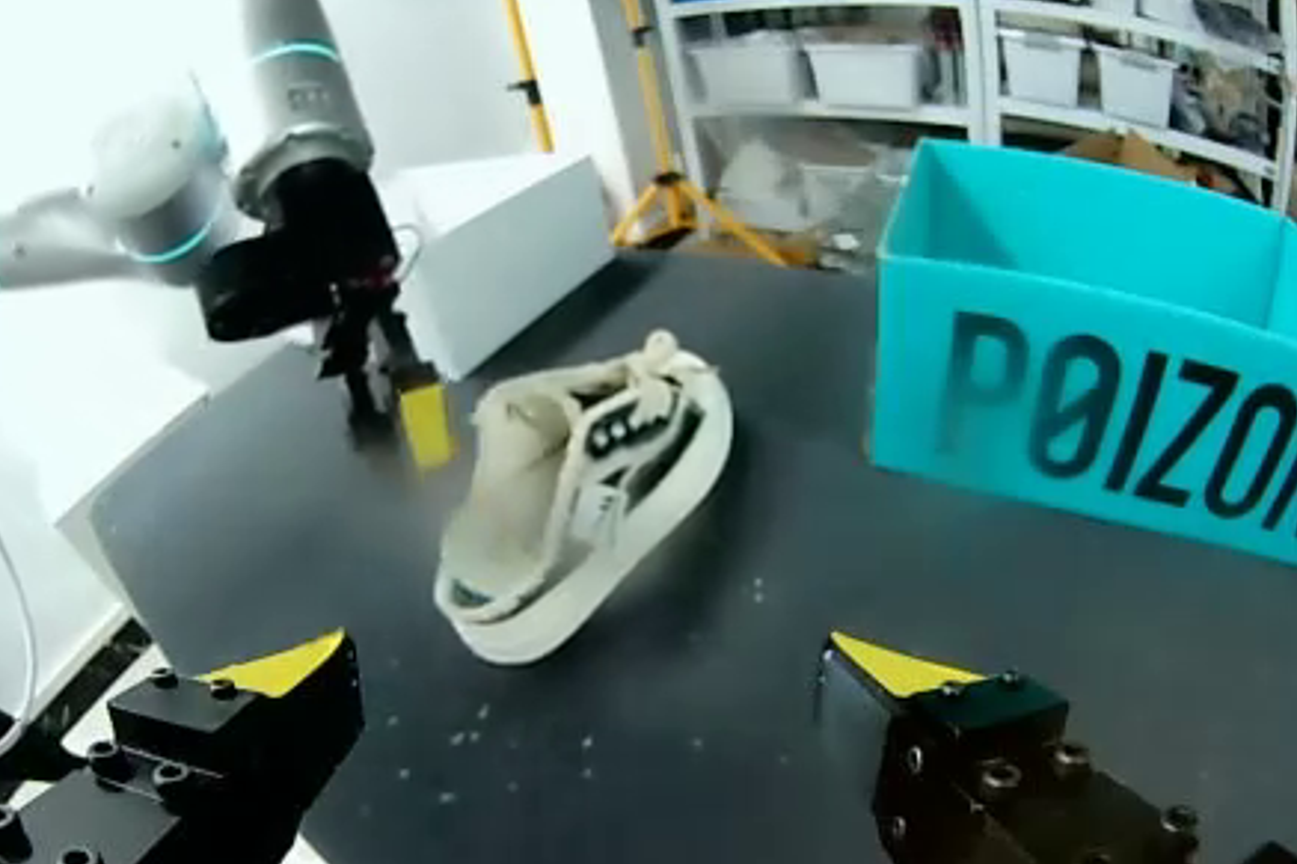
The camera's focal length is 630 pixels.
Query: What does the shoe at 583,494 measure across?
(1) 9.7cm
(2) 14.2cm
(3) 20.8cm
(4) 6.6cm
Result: (2) 14.2cm
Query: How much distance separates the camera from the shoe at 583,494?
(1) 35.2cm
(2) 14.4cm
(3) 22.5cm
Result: (1) 35.2cm
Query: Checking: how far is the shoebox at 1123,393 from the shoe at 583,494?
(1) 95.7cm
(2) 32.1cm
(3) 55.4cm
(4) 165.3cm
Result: (2) 32.1cm
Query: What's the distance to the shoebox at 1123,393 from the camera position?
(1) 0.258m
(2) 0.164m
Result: (1) 0.258m
